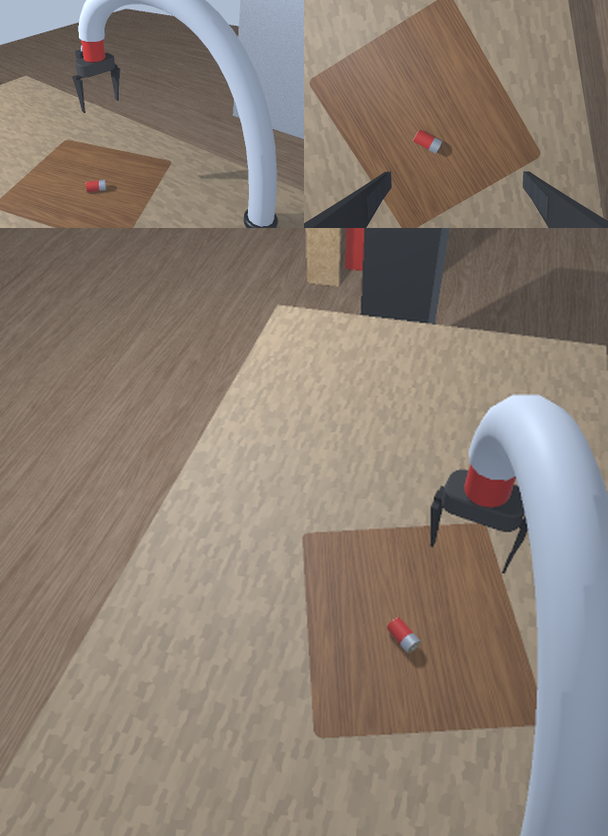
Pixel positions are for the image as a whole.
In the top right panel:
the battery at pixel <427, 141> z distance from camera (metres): 0.37
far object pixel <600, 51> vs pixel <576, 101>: pixel <600, 51>
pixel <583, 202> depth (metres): 0.42
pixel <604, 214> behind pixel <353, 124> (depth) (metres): 0.86
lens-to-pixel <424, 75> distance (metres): 0.40
